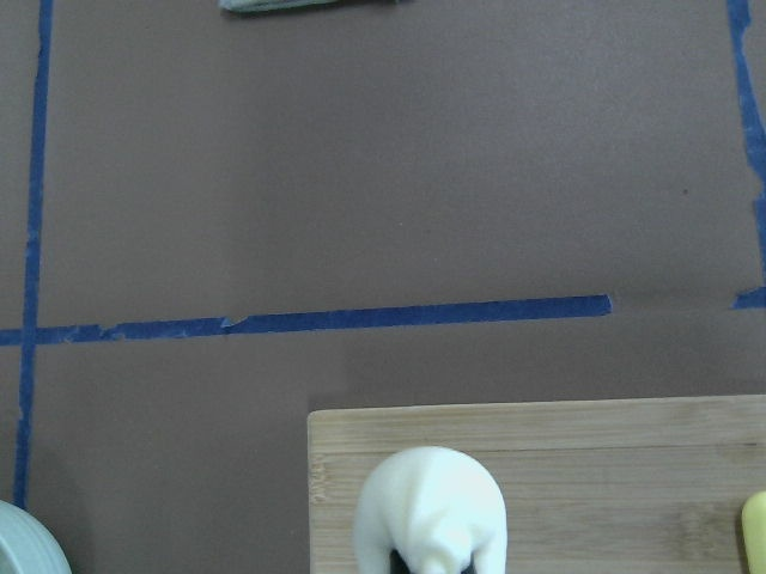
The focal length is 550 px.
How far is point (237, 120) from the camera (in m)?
0.321
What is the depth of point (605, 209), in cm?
27.3
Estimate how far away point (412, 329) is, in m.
0.284
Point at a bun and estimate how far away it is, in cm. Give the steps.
Location: (431, 508)
Opposite edges: (356, 510), (505, 510)
Span in pixels = 505 − 356 = 149 px
Actual span ≈ 4.1 cm
Distance = focal length × actual span / span in pixels = 550 × 4.1 / 149 = 15.1 cm
